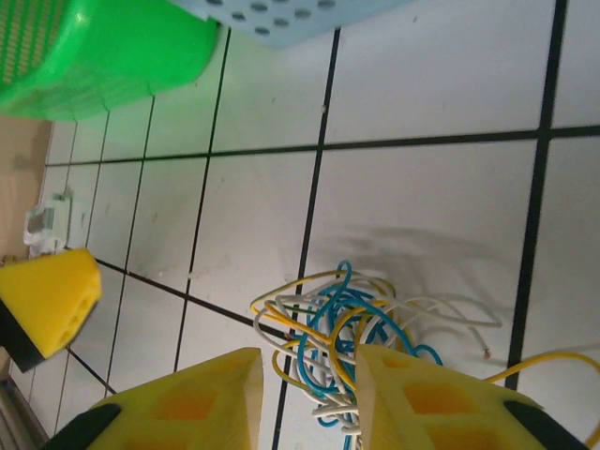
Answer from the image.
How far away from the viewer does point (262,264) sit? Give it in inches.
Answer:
Somewhere near 8.3 inches.
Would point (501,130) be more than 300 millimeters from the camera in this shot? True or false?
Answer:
False.
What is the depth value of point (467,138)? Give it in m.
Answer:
0.144 meters, roughly.
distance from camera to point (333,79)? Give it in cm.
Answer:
Point (333,79) sits about 19.2 centimeters away.
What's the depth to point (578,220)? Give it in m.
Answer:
Roughly 0.118 meters.
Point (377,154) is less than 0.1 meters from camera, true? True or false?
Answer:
False.
